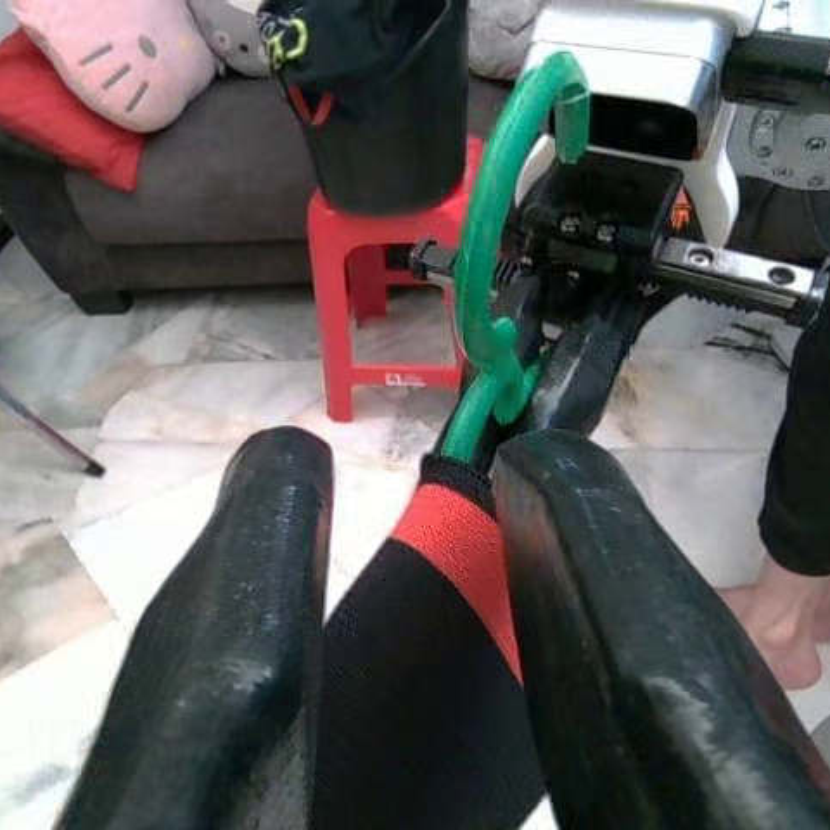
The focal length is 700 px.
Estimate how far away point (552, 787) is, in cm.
7.0
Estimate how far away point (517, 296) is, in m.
0.20
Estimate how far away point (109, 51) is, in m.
1.30
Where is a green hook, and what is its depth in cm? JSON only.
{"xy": [502, 389], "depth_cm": 14.9}
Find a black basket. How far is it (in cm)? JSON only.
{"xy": [386, 139], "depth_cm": 96.5}
